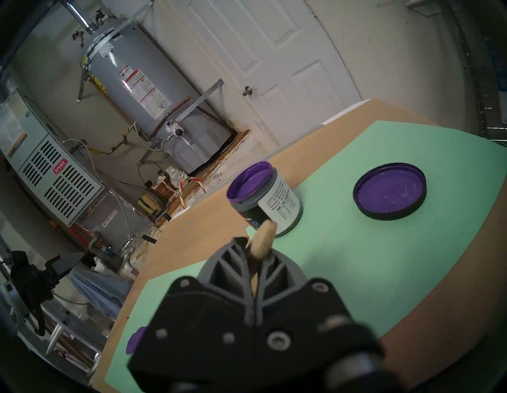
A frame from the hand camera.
The object referred to as the paint jar is roughly 4 inches long.
